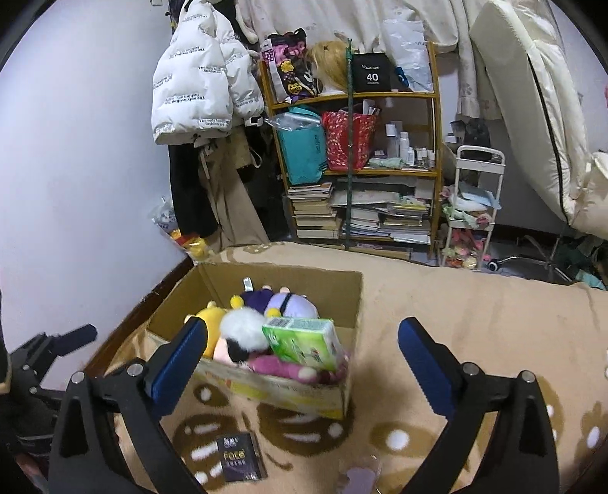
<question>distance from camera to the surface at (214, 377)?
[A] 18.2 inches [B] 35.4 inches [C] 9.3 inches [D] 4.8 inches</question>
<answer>[C] 9.3 inches</answer>
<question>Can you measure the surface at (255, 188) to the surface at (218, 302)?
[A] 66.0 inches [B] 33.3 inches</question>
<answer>[B] 33.3 inches</answer>
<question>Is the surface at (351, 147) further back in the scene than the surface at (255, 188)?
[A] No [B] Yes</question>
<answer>[A] No</answer>
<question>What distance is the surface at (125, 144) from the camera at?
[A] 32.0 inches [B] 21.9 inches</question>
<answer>[A] 32.0 inches</answer>
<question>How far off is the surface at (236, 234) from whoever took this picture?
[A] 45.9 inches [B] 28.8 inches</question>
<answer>[A] 45.9 inches</answer>
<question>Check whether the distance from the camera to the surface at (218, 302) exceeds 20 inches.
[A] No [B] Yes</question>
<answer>[A] No</answer>
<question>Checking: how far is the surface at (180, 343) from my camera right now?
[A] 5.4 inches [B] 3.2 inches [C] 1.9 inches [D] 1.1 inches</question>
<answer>[B] 3.2 inches</answer>
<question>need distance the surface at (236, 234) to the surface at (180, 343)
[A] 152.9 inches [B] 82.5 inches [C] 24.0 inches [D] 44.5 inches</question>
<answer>[D] 44.5 inches</answer>
